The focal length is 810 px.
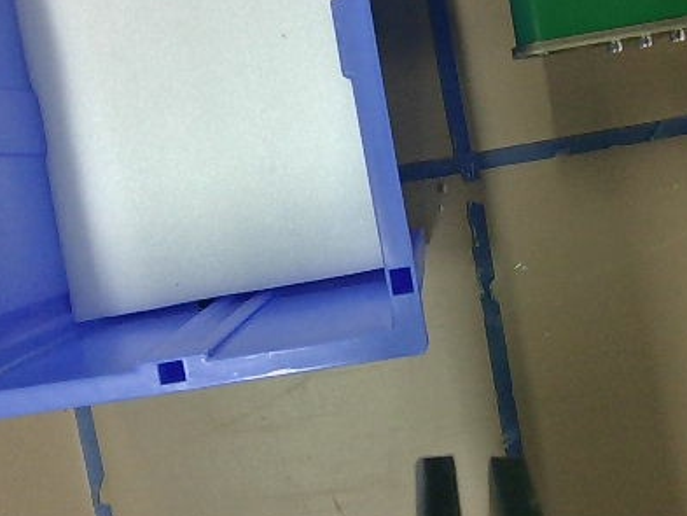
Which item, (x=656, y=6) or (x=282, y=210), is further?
(x=282, y=210)

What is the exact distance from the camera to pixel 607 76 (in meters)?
0.42

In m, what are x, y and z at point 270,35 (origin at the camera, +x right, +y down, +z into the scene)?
(-0.037, -0.112, 0.406)

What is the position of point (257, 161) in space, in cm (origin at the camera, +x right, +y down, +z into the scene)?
(-4.3, -4.9, 41.4)

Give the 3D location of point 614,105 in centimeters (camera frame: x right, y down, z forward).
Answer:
(14.5, -8.1, 42.0)

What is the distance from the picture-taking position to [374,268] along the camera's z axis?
41.4 centimetres

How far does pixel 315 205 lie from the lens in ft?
1.36

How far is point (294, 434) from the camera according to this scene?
0.47m

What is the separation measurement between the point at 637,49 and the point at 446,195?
0.13 meters

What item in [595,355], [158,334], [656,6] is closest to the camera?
[656,6]

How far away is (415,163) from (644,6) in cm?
14.6

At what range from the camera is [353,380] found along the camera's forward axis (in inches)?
18.23

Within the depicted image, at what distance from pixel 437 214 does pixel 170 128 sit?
14.8cm

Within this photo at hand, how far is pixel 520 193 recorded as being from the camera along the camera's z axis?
434mm

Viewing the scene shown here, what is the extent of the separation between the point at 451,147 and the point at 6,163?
222 millimetres

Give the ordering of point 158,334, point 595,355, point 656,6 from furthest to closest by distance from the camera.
point 595,355 → point 158,334 → point 656,6

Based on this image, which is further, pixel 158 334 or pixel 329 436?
pixel 329 436

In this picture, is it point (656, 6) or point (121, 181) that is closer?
point (656, 6)

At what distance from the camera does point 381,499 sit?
47.1 centimetres

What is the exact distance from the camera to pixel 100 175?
424mm

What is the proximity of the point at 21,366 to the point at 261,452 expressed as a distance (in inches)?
6.03

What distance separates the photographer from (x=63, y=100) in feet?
1.38

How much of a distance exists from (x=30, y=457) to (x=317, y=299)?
21.8 cm
